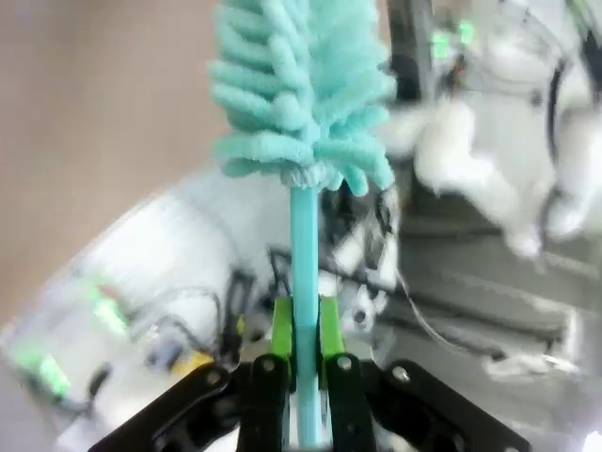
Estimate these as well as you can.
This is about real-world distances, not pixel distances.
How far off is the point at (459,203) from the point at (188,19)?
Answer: Around 156.3 inches
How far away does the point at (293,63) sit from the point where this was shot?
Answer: Around 4.2 inches
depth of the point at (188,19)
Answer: Around 14.8 inches
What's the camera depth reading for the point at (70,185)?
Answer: Around 12.7 inches
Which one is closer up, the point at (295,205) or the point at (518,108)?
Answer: The point at (295,205)
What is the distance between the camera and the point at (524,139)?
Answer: Around 107.4 inches
